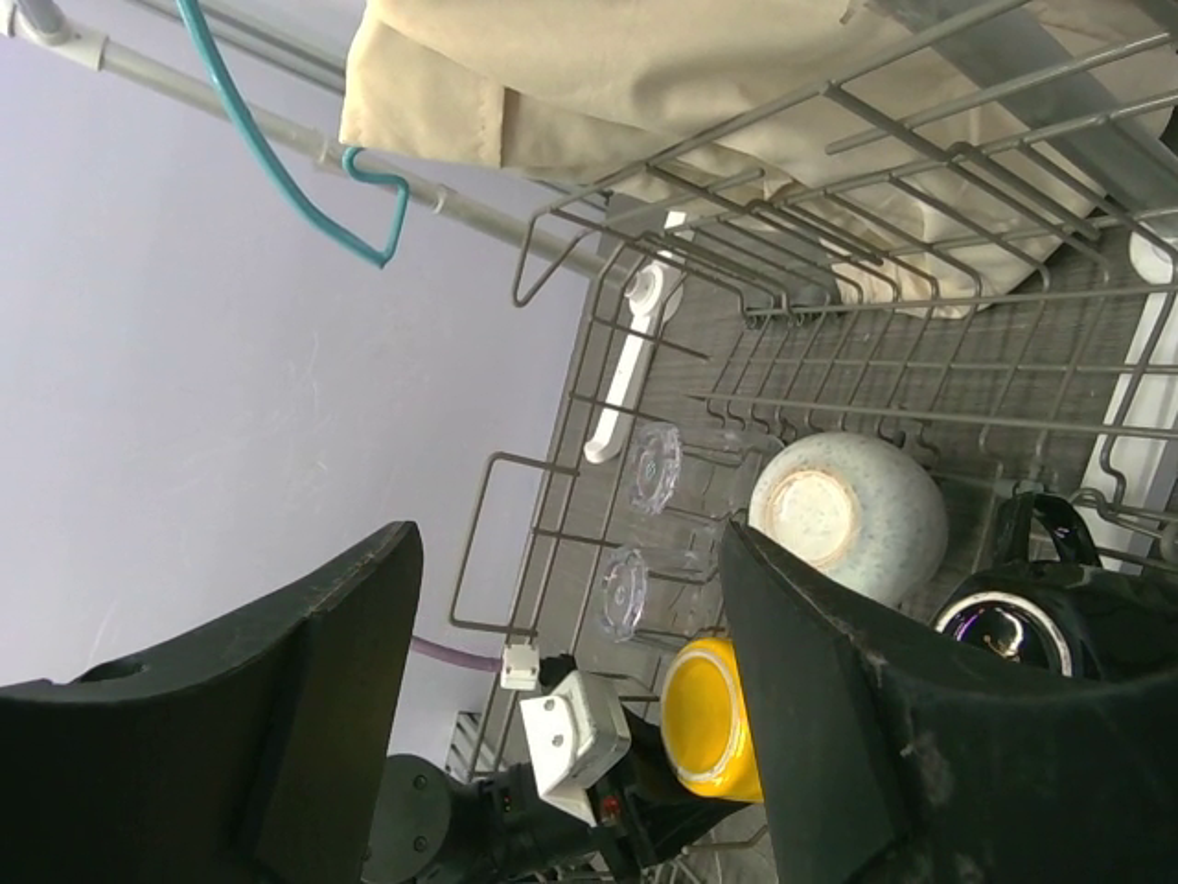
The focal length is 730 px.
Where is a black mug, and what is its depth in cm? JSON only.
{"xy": [1074, 617], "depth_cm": 22.0}
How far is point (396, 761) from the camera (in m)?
0.351
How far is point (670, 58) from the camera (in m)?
0.265
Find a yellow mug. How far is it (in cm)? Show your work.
Pixel: (705, 719)
Edge pixels: (688, 644), (718, 795)
Span in pixels = √((718 − 688)² + (795 − 644)²) = 154 px
True span ≈ 8.0 cm
Depth = focal length × true span ÷ span in pixels = 730 × 8.0 ÷ 154 = 37.9 cm
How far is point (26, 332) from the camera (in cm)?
71.6
